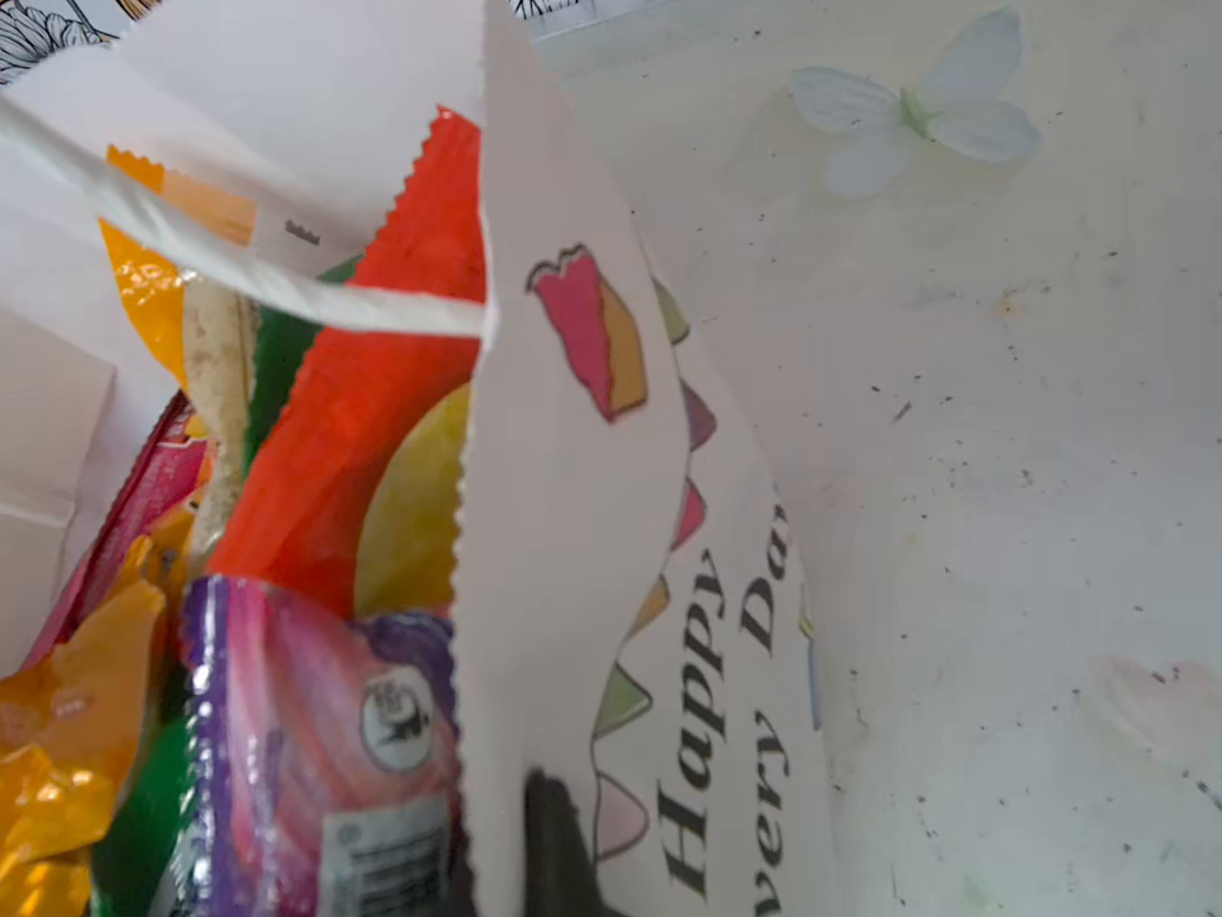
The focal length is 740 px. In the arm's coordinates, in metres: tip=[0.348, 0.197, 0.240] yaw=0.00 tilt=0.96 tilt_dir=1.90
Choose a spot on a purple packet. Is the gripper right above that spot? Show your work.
Purple packet: pixel (267, 846)
Going straight down, the gripper lands at: (762, 773)
Gap right in the image: about -0.019 m
Gap up in the image: about -0.001 m
Image right, in the arm's axes = (cos(yaw), sin(yaw)) = (cos(0.00), sin(0.00)) = (1.000, 0.000)
Image up, in the arm's axes = (-sin(yaw), cos(yaw)) = (0.000, 1.000)
Move = gap right * image right + gap up * image up = -0.019 * (1.000, 0.000) + (-0.001) * (0.000, 1.000) = (-0.019, -0.001) m
New position = tip + move = (0.348, 0.197) + (-0.019, -0.001) = (0.329, 0.196) m
Length of the move = sqrt((-0.019)^2 + (-0.001)^2) = 0.019 m
Lined up (within 0.02 m)? 0.019 < 0.02, so yes
